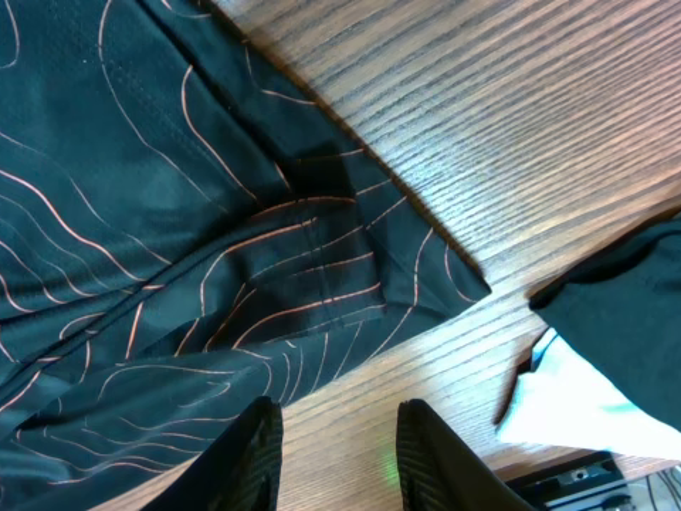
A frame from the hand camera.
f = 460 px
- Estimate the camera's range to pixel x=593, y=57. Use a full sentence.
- Pixel x=593, y=57 has a depth from the camera of 14.1 cm.
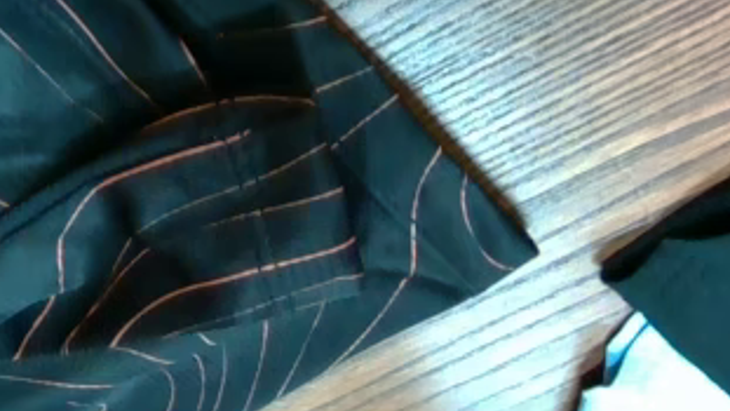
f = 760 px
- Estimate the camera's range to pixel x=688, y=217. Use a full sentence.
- Pixel x=688, y=217 has a depth from the camera of 20.4 cm.
